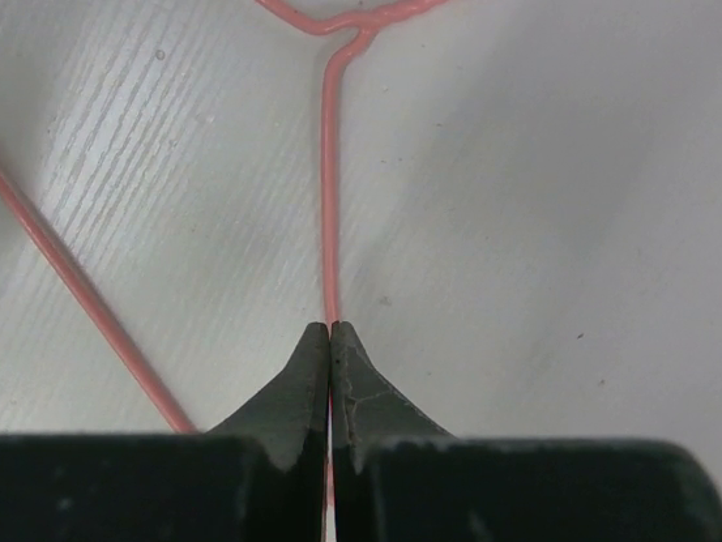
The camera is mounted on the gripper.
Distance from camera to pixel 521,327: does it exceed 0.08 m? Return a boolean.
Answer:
True
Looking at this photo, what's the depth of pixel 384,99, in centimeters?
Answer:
It's roughly 16.9 cm from the lens.
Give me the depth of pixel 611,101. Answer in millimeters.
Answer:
Pixel 611,101 sits about 177 mm away.
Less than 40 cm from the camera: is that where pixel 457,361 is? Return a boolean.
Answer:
True
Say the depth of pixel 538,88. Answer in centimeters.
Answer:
About 17.3 cm from the camera.
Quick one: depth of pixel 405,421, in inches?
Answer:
I'd estimate 3.3 in.
